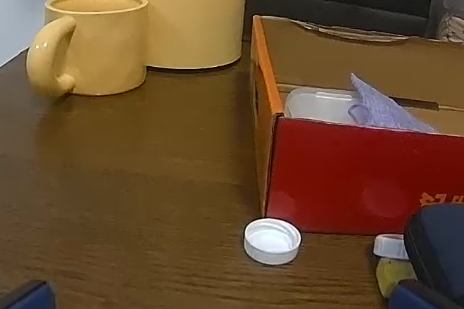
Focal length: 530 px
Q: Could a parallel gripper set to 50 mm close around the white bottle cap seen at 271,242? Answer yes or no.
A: yes
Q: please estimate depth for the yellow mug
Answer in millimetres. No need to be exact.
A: ~432 mm
